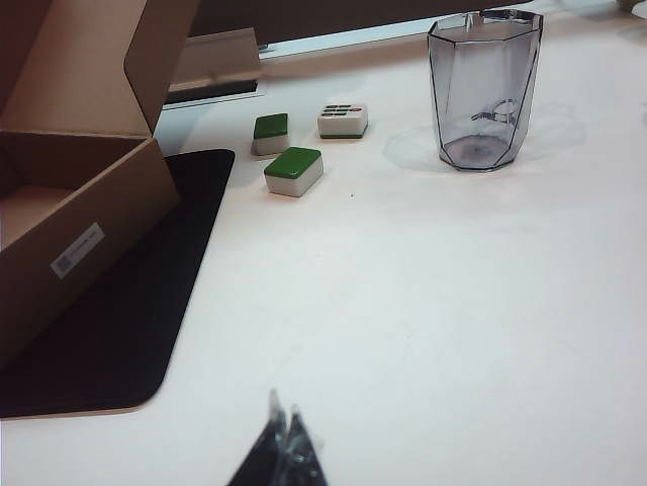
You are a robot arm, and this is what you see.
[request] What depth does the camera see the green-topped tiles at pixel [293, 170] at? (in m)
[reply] 0.373 meters
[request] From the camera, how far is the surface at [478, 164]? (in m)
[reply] 0.367 meters
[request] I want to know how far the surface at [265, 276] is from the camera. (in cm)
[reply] 30.6 centimeters
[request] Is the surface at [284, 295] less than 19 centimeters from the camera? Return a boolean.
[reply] False
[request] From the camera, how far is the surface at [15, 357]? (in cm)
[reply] 27.3 centimeters
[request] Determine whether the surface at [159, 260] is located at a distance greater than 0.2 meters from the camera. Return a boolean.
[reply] True
